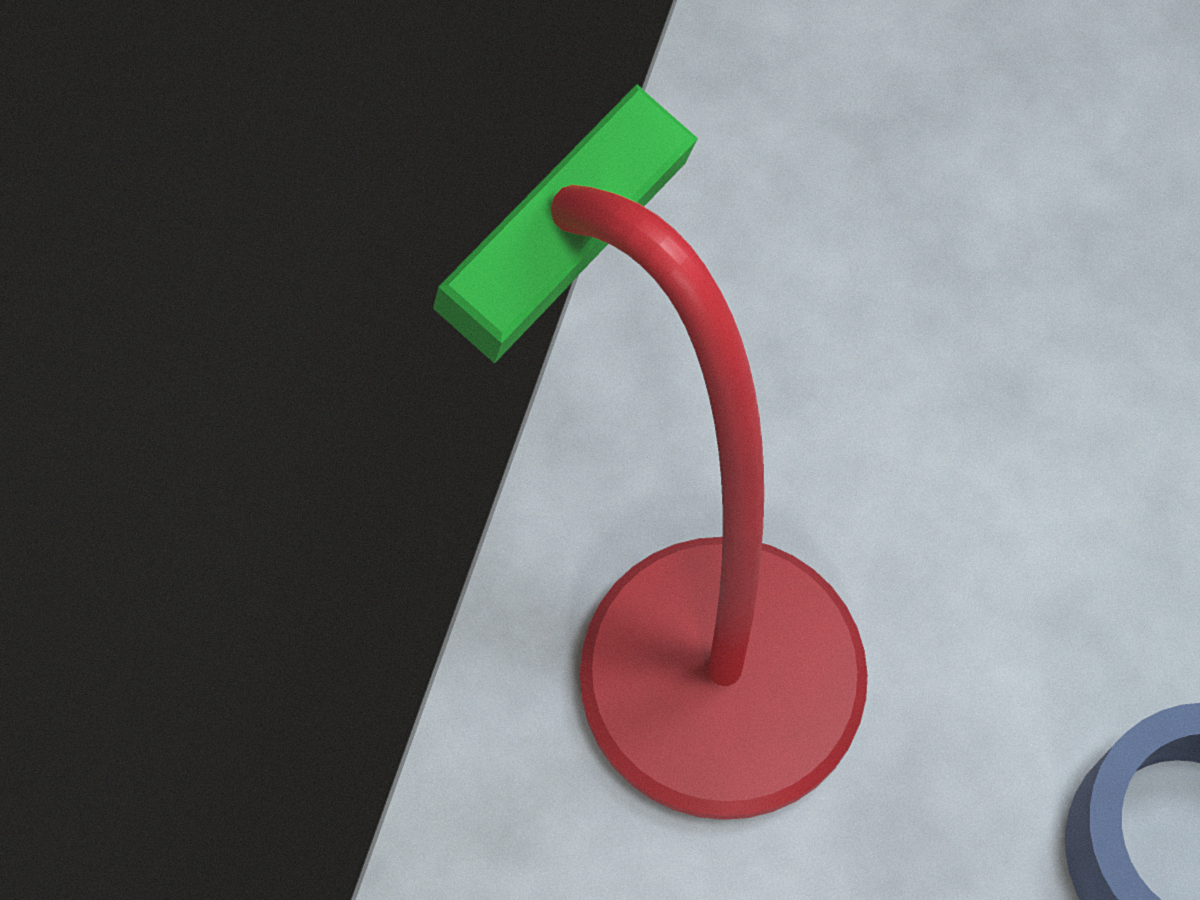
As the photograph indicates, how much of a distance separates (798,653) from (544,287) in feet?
1.084

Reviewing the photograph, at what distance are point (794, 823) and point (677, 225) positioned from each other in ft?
0.921

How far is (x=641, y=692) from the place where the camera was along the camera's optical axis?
948mm

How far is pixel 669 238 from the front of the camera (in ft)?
2.120

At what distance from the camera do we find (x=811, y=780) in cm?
93.8

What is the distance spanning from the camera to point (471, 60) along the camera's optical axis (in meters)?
2.063

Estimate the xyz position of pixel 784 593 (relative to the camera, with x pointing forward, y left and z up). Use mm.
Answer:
(964, -78, -61)

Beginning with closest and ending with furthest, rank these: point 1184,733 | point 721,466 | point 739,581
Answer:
point 721,466 < point 739,581 < point 1184,733

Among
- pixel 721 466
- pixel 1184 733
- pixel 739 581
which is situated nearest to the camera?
pixel 721 466

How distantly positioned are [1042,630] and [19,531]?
1142mm

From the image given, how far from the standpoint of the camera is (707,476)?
1002 mm

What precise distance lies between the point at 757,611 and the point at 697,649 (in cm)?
3.1

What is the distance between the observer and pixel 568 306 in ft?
3.379

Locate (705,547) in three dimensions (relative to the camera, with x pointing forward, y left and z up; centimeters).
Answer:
(97.1, -4.5, -4.2)

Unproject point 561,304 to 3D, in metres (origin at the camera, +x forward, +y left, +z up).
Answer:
(1.978, 0.034, 0.127)

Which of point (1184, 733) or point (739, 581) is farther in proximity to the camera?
point (1184, 733)

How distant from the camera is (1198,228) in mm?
1048

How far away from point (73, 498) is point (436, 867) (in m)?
1.048

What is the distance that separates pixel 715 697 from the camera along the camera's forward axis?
0.947 m

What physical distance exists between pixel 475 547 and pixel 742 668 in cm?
97.2

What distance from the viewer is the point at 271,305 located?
1974 millimetres

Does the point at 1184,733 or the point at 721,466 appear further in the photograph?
the point at 1184,733
